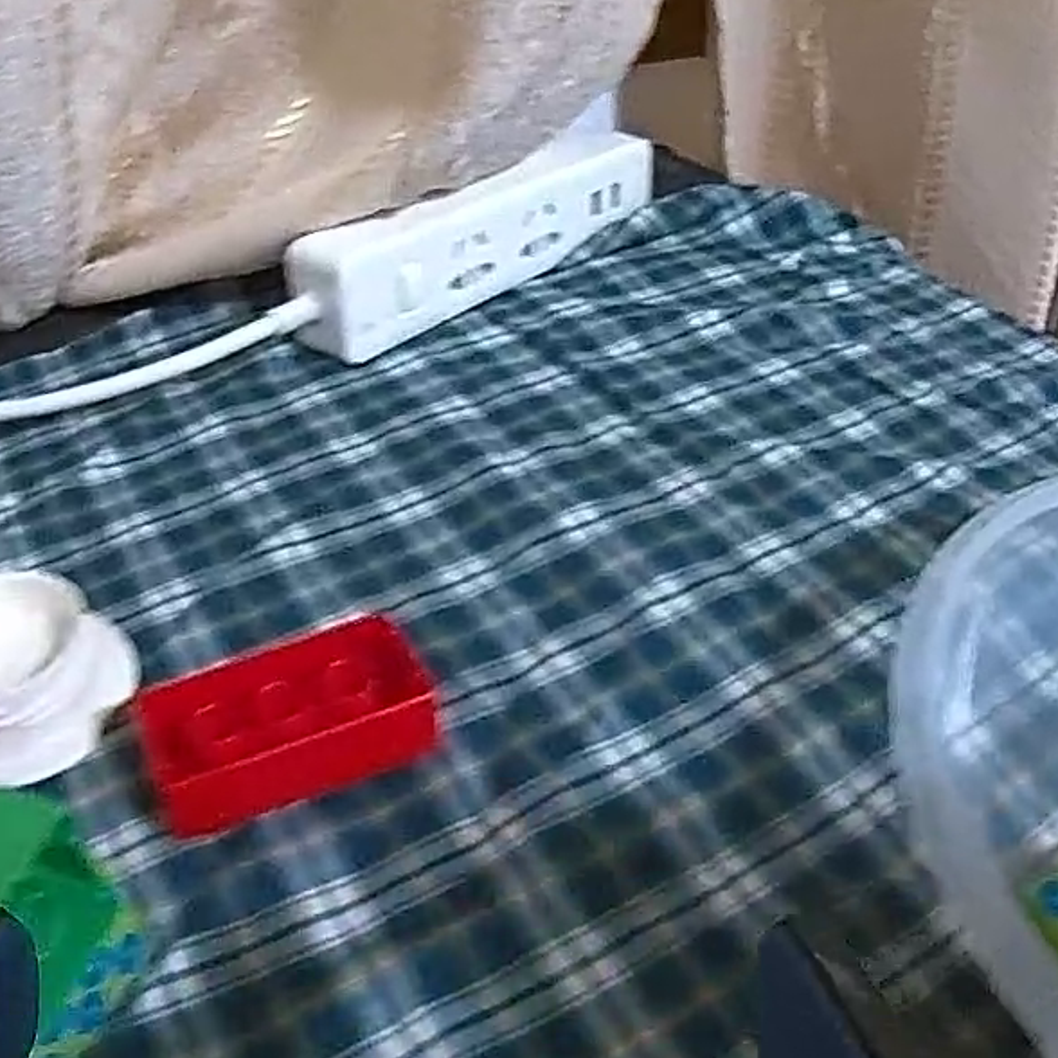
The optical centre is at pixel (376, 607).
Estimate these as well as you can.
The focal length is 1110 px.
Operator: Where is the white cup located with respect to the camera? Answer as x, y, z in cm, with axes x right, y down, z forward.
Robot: (-9.4, 1.0, 26.4)
